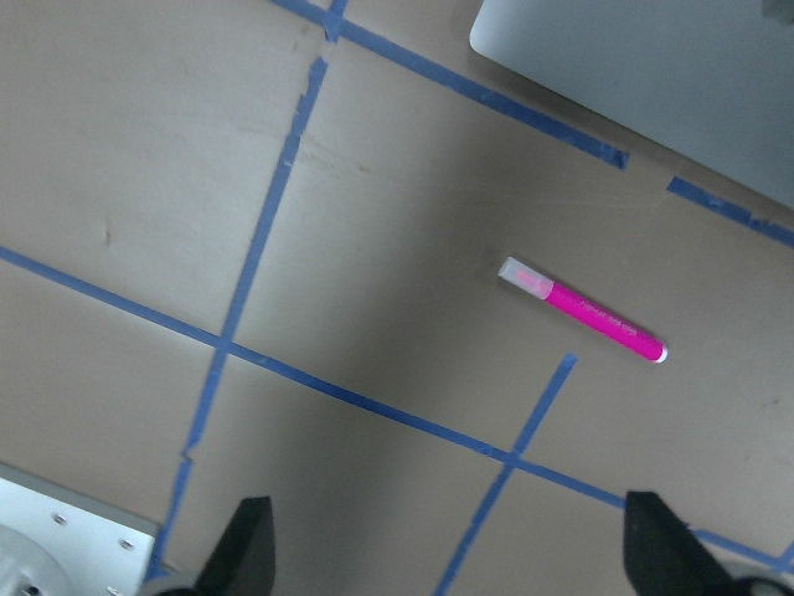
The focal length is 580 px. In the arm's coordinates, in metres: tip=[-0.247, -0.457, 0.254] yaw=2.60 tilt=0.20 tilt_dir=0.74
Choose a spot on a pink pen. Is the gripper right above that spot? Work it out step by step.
Pink pen: pixel (544, 288)
Going straight down, the gripper lands at: (439, 270)
Offset right in the picture ≈ 0.072 m
Offset up in the picture ≈ -0.011 m
Picture right, in the arm's axes = (cos(yaw), sin(yaw)) = (cos(2.60), sin(2.60)) = (-0.857, 0.516)
Picture up, in the arm's axes = (-sin(yaw), cos(yaw)) = (-0.516, -0.857)
Move = offset right · picture right + offset up · picture up = 0.072 · (-0.857, 0.516) + (-0.011) · (-0.516, -0.857) = (-0.056, 0.047) m
Goal = tip + move = (-0.247, -0.457) + (-0.056, 0.047) = (-0.303, -0.410) m
Distance to move = √((-0.056)² + 0.047²) = 0.073 m
Lined up (within 0.02 m)? 0.073 ≥ 0.02, so no
